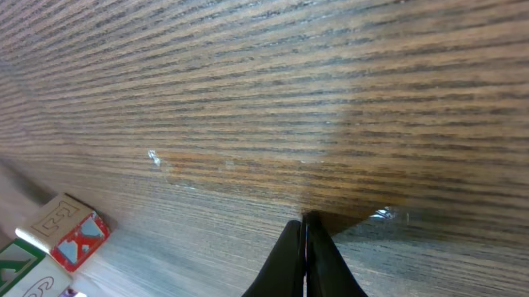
> Wider than 0.64 in? I mean the wooden letter cube located at (66,230). True or false?
true
> What's the distance to the wooden letter cube located at (66,230) from the camera position? Roughly is fine.
Looks like 7 in.
